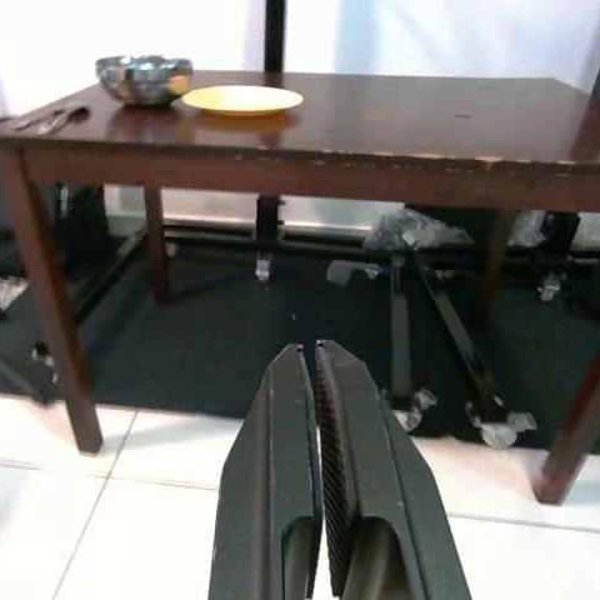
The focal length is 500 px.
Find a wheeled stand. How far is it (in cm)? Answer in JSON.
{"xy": [463, 340], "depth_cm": 117.8}
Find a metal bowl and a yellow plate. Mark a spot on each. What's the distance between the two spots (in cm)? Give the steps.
Metal bowl: at (143, 78), depth ≈ 79.4 cm
Yellow plate: at (243, 98), depth ≈ 85.3 cm
Difference in the image plane ≈ 15.8 cm
Depth difference = 85.3 - 79.4 = 5.9 cm
Total distance = sqrt(difference in the image plane^2 + depth difference^2) = sqrt(15.8^2 + 5.9^2) = 16.9 cm
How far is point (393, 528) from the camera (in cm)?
6.9
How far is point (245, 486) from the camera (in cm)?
6.4
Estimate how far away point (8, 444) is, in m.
1.069
